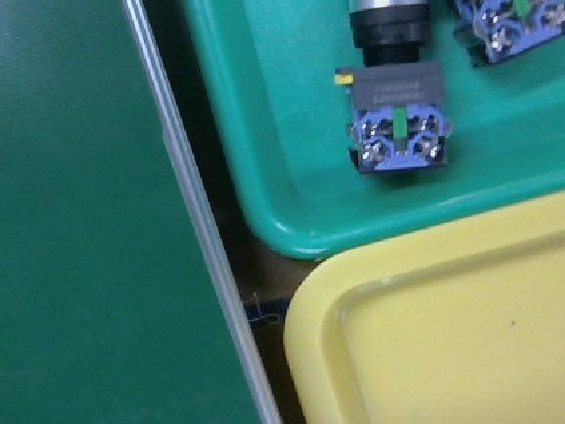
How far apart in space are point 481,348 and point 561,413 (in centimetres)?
4.5

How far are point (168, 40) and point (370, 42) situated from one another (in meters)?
0.084

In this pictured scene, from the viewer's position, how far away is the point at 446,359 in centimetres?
26.8

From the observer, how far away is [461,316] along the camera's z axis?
265 millimetres

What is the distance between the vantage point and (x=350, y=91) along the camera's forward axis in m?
0.236

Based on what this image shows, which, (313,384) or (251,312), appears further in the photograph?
(251,312)

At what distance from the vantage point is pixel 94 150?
19.4cm

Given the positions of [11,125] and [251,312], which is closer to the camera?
[11,125]

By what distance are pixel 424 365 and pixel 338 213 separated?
0.256 ft

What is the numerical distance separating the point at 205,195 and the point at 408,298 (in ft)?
0.347

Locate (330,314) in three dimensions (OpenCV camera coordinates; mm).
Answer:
(19, 40, 243)

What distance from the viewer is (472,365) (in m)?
0.268

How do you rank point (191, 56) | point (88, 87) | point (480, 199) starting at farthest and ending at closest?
point (191, 56), point (480, 199), point (88, 87)

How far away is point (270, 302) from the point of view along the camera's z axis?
27.0 cm

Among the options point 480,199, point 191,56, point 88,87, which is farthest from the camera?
point 191,56

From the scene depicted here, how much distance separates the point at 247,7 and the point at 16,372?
16.4cm

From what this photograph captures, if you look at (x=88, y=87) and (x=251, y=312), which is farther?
(x=251, y=312)

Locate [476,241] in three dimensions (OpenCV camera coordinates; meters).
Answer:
(0.072, 0.011, 0.234)

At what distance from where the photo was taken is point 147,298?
199 mm

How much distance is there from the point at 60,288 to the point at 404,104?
0.137 m

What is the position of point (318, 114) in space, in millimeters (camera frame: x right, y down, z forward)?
(15, -40, 260)

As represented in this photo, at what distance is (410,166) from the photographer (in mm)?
234

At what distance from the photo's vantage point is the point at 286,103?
25.9 cm
